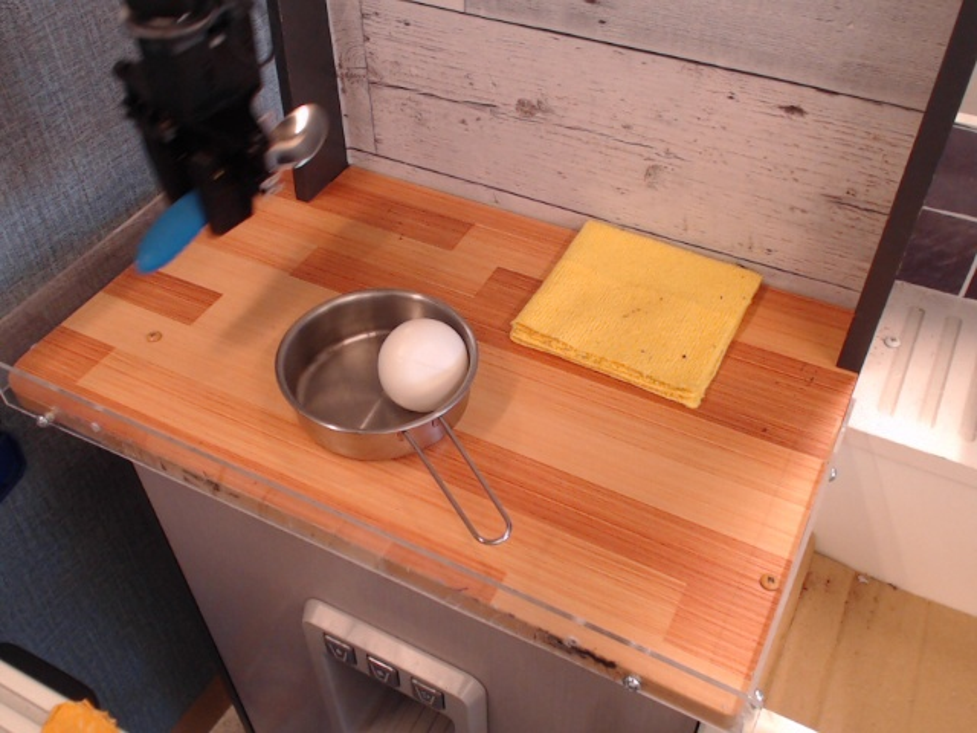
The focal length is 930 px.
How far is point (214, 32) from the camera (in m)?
0.415
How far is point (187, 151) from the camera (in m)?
0.461
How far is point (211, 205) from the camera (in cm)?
46.0
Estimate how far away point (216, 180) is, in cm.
44.3
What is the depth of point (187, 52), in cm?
40.8
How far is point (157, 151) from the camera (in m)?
0.459
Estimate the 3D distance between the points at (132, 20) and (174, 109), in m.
0.044
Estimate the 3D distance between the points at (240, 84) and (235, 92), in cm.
0.4
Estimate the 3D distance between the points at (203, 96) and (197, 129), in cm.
1.5
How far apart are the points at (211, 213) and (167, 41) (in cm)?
9.3
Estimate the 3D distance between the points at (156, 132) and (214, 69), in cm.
5.2
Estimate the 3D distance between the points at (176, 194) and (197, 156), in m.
0.034
